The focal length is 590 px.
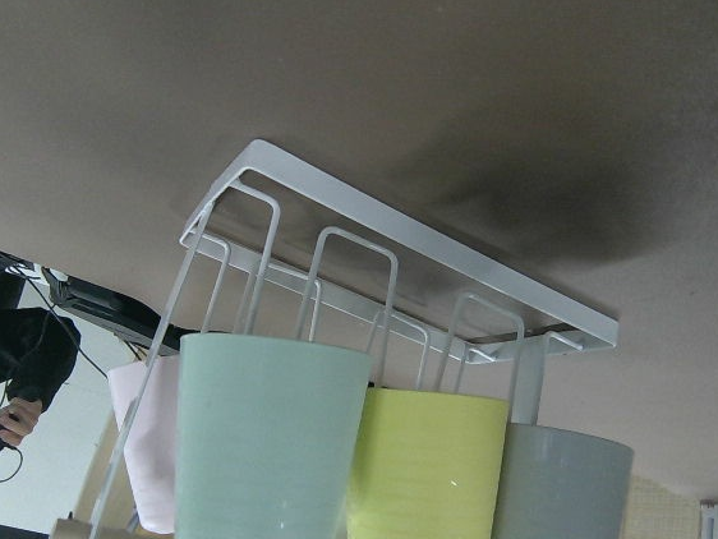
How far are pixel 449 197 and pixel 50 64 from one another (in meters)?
0.17

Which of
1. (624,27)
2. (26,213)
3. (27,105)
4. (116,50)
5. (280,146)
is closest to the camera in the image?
(624,27)

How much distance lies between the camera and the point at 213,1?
0.18 metres

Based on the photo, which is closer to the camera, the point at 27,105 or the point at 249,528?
the point at 249,528

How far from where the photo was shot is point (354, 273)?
0.37m

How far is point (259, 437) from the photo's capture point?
0.667 ft

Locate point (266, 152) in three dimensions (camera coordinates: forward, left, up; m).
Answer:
(0.252, 0.039, 0.049)

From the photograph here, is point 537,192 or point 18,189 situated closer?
point 537,192

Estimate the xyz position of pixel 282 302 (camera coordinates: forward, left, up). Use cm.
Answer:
(47.3, 6.0, -2.6)

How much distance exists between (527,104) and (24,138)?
0.847ft

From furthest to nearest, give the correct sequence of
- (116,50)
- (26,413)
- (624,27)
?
(26,413)
(116,50)
(624,27)

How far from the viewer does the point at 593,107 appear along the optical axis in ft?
0.60

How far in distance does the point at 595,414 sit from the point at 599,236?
0.36m

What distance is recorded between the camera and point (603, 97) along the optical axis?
0.581ft

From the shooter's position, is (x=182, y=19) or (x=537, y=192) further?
(x=537, y=192)

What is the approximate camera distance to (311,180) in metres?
0.26

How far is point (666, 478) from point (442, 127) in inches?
30.69

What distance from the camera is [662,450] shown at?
2.074 feet

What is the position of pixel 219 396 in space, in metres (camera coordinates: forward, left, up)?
(0.209, 0.049, -0.045)

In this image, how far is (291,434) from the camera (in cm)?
20.5

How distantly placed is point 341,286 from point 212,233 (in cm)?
9.2

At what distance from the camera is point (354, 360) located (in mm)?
219

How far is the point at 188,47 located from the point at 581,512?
0.24 meters
